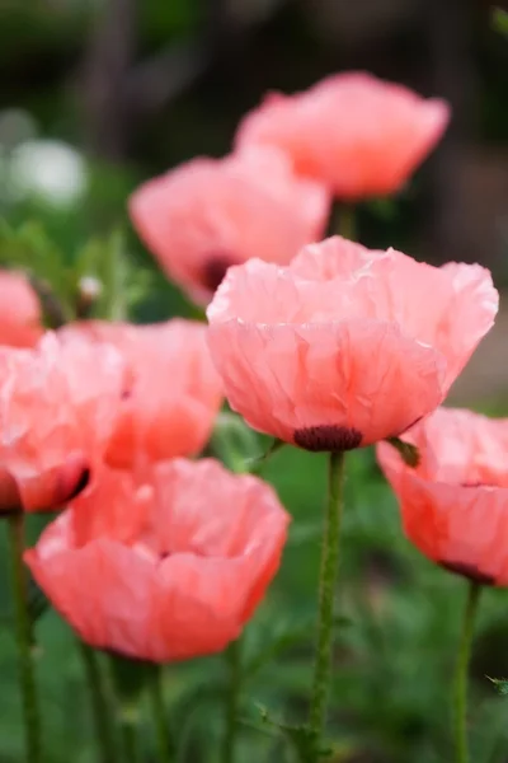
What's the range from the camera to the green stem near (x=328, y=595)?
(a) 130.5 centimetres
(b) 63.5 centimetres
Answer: b
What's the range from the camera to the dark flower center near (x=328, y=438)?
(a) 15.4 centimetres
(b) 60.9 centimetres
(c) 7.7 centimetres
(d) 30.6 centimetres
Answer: b
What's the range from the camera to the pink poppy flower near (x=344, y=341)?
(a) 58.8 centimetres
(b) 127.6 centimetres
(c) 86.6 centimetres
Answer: a
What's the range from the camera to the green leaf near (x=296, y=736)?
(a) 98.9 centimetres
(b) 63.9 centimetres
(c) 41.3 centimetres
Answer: b
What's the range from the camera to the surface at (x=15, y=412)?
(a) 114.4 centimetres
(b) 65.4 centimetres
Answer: b
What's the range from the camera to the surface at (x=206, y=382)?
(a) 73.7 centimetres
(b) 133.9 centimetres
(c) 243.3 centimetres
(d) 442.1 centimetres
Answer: a
